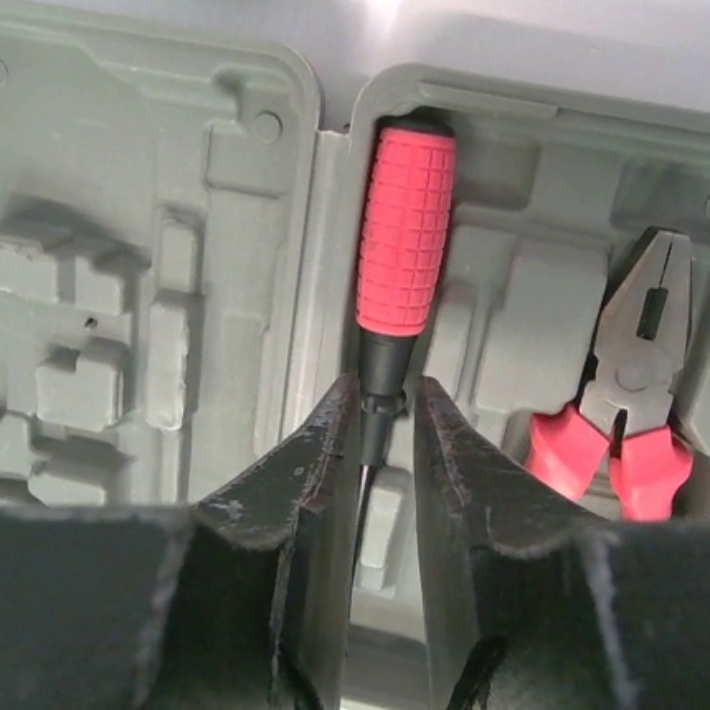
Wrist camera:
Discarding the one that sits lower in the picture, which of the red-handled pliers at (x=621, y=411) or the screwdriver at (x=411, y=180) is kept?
The screwdriver.

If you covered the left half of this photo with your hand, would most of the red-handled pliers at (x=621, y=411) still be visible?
Yes.

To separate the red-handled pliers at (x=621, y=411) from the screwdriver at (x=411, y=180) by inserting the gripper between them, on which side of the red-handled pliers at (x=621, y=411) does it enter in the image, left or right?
Left.

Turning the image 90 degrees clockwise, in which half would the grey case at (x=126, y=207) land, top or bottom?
Top.

